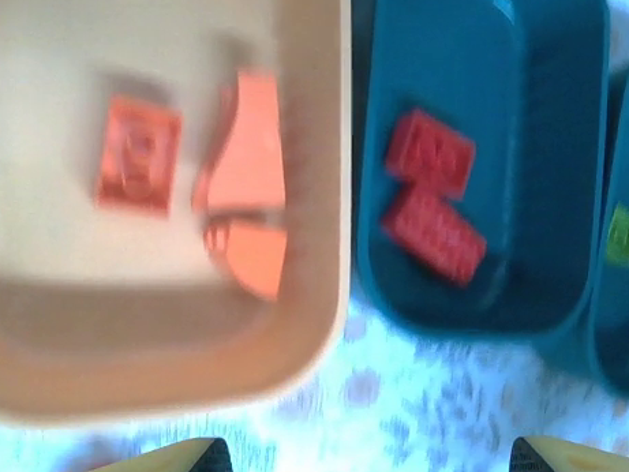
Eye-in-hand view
Does the orange tub @ (72, 313) need to move down or up in the image so that it reaches the orange lego @ (142, 137)?
a: down
b: up
Answer: b
Please indicate whether the gripper jaws are to the right or left of the orange lego @ (142, 137) in the image.
a: left
b: right
Answer: b
Which horizontal direction, as seen in the wrist camera image, should the orange tub @ (72, 313) be moved so it's aligned with the gripper?
a: right
b: left
Answer: a
